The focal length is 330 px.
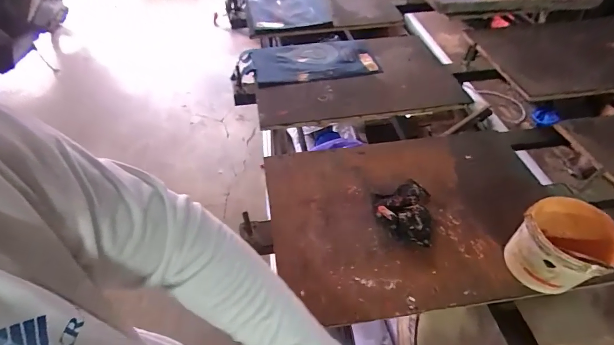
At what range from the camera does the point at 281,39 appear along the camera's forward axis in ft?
4.199

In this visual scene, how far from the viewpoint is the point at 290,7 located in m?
1.466

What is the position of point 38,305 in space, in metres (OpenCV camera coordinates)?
(-0.156, 0.077, 0.187)

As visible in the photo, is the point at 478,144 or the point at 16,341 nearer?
the point at 16,341

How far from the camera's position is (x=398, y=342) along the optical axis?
1.084 m

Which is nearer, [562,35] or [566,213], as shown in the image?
[566,213]

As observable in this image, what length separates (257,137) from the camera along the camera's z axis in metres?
2.209

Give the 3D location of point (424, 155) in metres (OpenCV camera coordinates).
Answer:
(0.277, -0.042, 0.807)

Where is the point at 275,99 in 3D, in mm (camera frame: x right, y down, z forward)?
(-92, -208, 935)

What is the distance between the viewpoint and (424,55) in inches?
44.95

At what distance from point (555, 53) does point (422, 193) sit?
0.953m

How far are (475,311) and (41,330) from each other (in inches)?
42.91

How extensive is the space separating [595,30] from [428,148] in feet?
3.099

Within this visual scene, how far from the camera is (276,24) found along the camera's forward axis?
4.187 feet

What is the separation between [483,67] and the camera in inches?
46.37

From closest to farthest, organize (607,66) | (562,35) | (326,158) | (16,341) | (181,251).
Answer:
(16,341) → (181,251) → (326,158) → (607,66) → (562,35)

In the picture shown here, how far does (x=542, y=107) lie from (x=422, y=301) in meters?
2.464

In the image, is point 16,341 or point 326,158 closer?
point 16,341

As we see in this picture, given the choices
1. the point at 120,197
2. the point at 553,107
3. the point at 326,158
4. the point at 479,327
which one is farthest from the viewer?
the point at 553,107

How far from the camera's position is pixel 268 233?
67.5cm

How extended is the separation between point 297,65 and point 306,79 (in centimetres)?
8.8

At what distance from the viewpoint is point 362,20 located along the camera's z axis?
4.502 feet
